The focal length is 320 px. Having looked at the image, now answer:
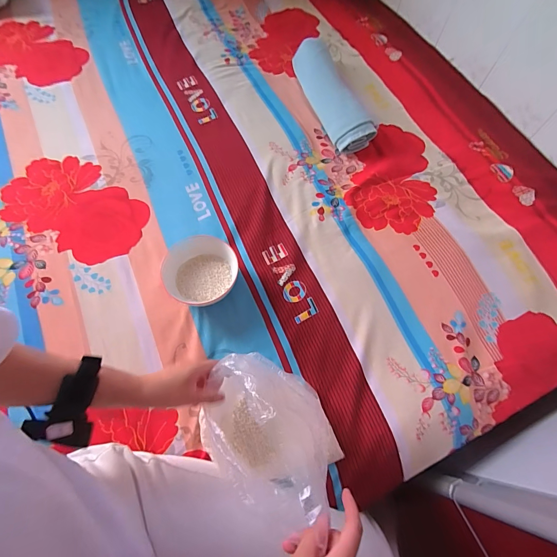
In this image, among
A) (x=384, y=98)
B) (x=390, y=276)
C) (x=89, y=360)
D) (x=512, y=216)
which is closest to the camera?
(x=89, y=360)

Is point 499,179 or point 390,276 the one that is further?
point 499,179

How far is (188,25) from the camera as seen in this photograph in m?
0.969

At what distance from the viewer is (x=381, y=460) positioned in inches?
20.36

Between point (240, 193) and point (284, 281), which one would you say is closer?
point (284, 281)

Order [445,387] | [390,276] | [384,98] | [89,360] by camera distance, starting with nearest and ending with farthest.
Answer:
1. [89,360]
2. [445,387]
3. [390,276]
4. [384,98]

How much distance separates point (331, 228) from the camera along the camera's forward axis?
699 mm

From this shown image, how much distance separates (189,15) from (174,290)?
927mm

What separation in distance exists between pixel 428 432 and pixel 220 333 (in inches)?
15.63

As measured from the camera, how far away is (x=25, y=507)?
0.205m

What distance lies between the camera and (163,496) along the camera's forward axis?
0.394 meters

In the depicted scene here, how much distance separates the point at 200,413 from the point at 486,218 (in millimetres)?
733

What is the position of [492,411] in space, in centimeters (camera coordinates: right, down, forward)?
(39.0, 24.2, 58.0)

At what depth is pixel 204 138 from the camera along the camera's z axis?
822mm

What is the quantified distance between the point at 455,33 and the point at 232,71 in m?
0.635

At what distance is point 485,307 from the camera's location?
64.9cm

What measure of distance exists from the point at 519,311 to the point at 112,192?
916mm

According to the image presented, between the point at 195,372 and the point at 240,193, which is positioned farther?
the point at 240,193

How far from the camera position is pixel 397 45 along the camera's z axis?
0.973m

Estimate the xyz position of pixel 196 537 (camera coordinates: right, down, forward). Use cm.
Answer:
(-9.4, 29.8, 36.5)

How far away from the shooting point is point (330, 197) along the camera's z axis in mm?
736

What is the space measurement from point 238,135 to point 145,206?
29.9 centimetres

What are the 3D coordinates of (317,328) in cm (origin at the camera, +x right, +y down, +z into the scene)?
(7.4, 9.5, 60.7)
